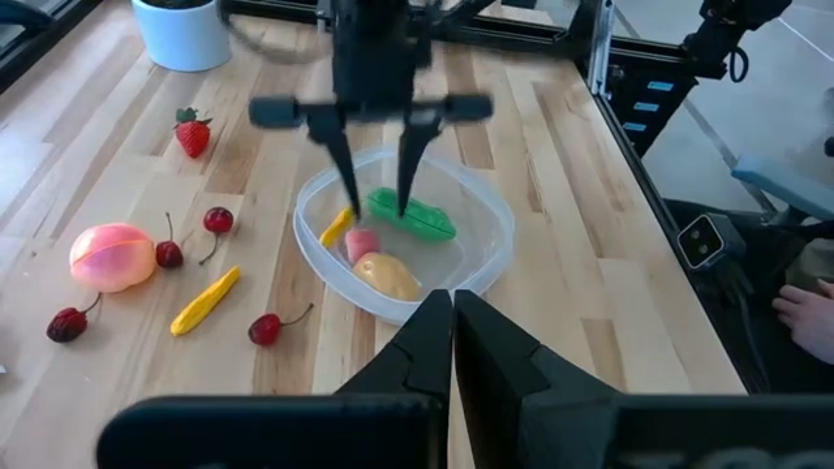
Going to the tan potato at x=388, y=275 after the peach-coloured fruit at x=112, y=254, would the gripper head right or left?
Options: left | right
right
Swiping the strawberry at x=193, y=133 toward the gripper: right or left, from the camera's view?
Options: left | right
right
If this image were displayed mirrored, would the peach-coloured fruit at x=112, y=254 show up on the left or right half?
Options: right | left
right
Which arrow key, left or right, moves a cursor on this image from the pink fruit at x=361, y=244 toward the strawberry at x=193, y=133?
Options: left | right
left
With y growing downward, would a filter keeping objects whose y is smaller than the y of the strawberry at x=193, y=133 keep the tupperware at x=489, y=214?
Options: yes | no
no
